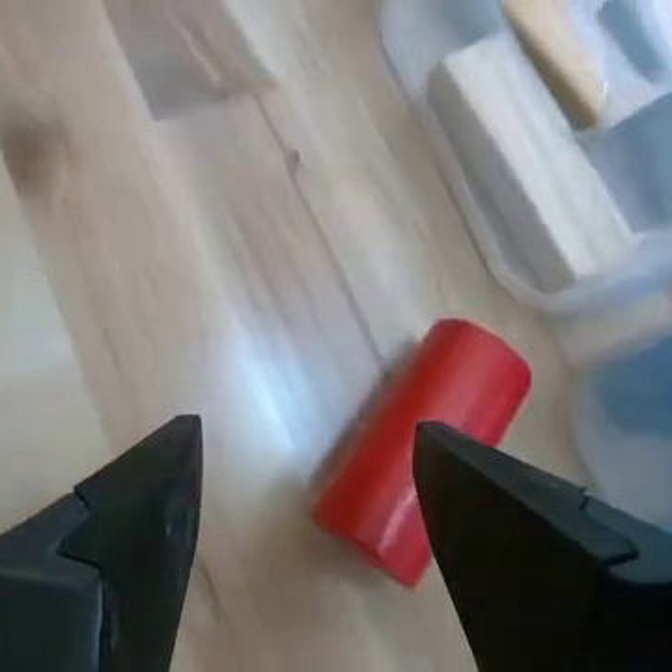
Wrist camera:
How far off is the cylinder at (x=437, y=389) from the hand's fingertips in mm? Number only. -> 45
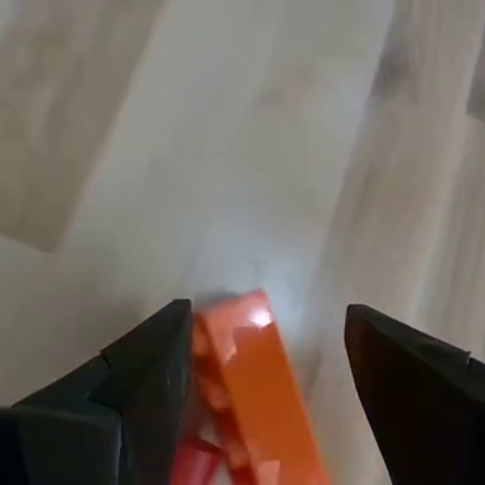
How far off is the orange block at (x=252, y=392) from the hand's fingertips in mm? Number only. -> 24
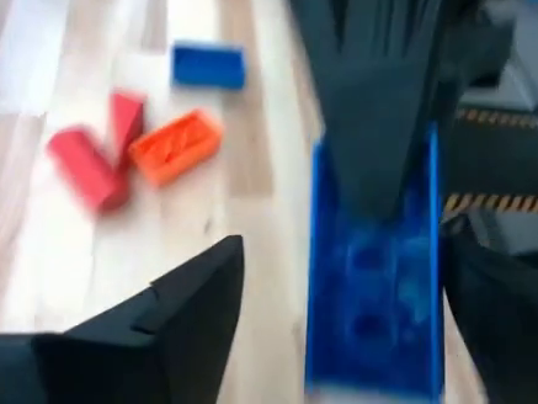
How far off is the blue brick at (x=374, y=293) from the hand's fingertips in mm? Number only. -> 20
